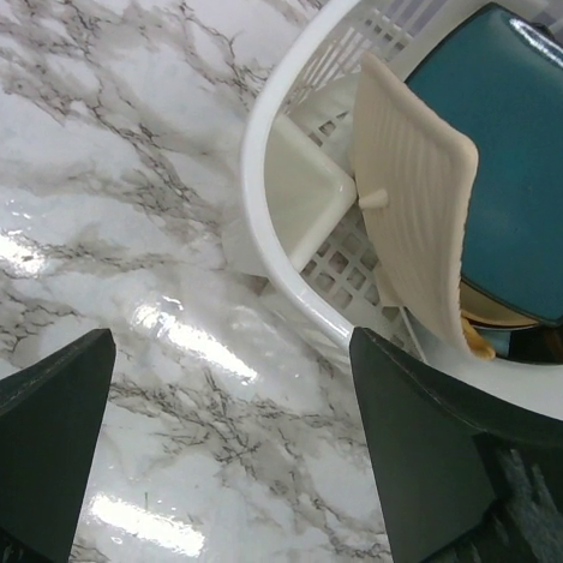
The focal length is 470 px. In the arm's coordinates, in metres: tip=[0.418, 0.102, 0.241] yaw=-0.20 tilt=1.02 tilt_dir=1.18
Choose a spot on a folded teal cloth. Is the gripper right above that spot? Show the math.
Folded teal cloth: pixel (534, 144)
Spot straight below the gripper: (155, 338)
Gap right in the picture ~ 0.234 m
Gap up in the picture ~ 0.125 m
Picture right, in the arm's axes = (cos(yaw), sin(yaw)) = (cos(-0.20), sin(-0.20)) = (0.980, -0.199)
Picture up, in the arm's axes = (-sin(yaw), cos(yaw)) = (0.199, 0.980)
Move = gap right * picture right + gap up * picture up = 0.234 * (0.980, -0.199) + 0.125 * (0.199, 0.980) = (0.254, 0.076) m
Goal = tip + move = (0.418, 0.102) + (0.254, 0.076) = (0.672, 0.178) m
Length of the move = sqrt(0.254**2 + 0.076**2) = 0.265 m
Lined up (within 0.02 m)? 0.265 >= 0.02, so no
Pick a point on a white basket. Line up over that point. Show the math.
White basket: pixel (264, 131)
Spot straight below the gripper: (155, 338)
Gap right in the picture ~ 0.033 m
Gap up in the picture ~ 0.098 m
Picture right, in the arm's axes = (cos(yaw), sin(yaw)) = (cos(-0.20), sin(-0.20)) = (0.980, -0.199)
Picture up, in the arm's axes = (-sin(yaw), cos(yaw)) = (0.199, 0.980)
Move = gap right * picture right + gap up * picture up = 0.033 * (0.980, -0.199) + 0.098 * (0.199, 0.980) = (0.052, 0.089) m
Goal = tip + move = (0.418, 0.102) + (0.052, 0.089) = (0.470, 0.191) m
Length of the move = sqrt(0.052**2 + 0.089**2) = 0.103 m
Lined up before moving (within 0.02 m)? 0.103 >= 0.02, so no
